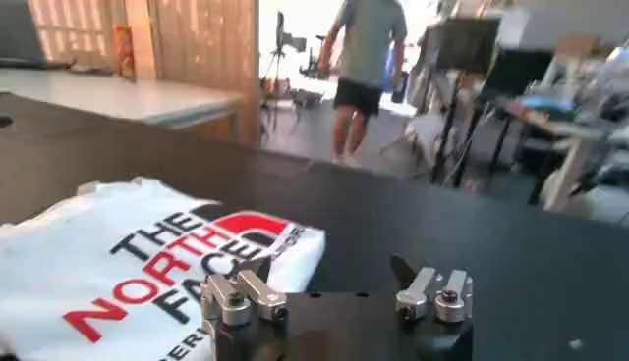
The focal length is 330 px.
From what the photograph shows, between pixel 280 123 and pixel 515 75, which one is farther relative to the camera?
pixel 280 123

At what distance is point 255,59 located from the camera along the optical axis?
110.7 centimetres

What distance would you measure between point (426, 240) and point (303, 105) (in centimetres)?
550.4

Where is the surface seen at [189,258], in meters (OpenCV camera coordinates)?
(-0.123, 0.068, 0.309)

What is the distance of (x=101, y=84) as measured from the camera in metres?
1.273

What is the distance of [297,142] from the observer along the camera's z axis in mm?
3664

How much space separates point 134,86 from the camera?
1.302 m

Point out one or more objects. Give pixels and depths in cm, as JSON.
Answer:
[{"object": "shirt", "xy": [128, 265], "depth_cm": 29.6}]

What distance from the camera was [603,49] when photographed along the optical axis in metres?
5.901

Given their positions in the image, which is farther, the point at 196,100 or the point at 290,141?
the point at 290,141

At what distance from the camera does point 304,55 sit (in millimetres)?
6622

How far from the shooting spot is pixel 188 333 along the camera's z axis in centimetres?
24.6

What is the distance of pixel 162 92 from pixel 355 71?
1.608 m

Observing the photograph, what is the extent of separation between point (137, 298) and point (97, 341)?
0.135ft

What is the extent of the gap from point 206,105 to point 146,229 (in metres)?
0.854

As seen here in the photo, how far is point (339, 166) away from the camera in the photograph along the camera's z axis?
0.657 meters

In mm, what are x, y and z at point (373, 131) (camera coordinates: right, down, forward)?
(768, -755, 4475)

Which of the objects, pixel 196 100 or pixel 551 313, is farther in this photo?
pixel 196 100
